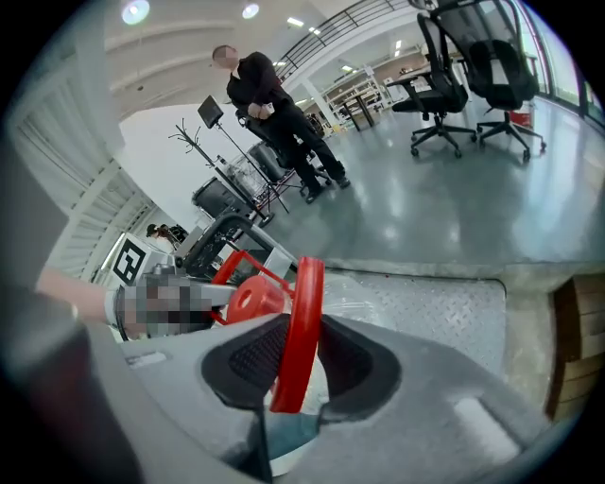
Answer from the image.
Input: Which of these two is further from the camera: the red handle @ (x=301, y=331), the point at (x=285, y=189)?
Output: the point at (x=285, y=189)
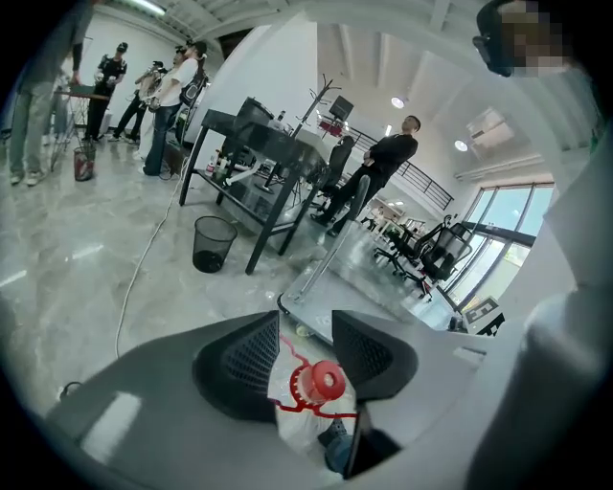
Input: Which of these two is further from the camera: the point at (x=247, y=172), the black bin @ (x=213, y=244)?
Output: the point at (x=247, y=172)
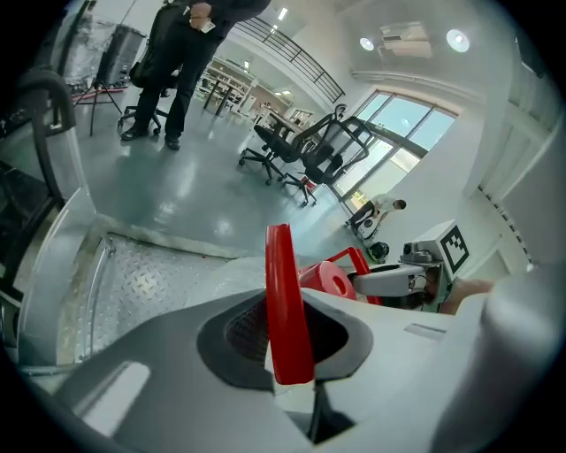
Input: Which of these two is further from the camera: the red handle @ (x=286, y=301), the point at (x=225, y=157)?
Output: the point at (x=225, y=157)
